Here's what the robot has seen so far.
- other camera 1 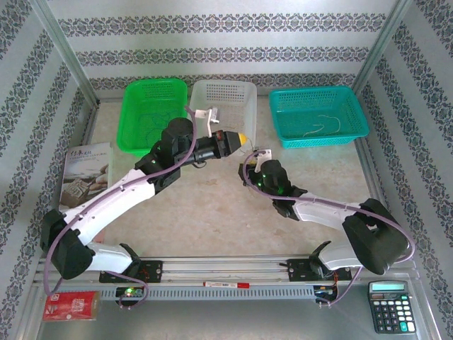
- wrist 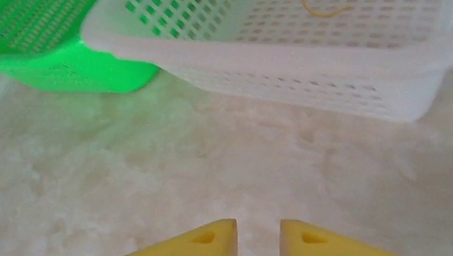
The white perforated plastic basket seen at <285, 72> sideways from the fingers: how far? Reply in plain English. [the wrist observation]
My estimate is 12mm right.
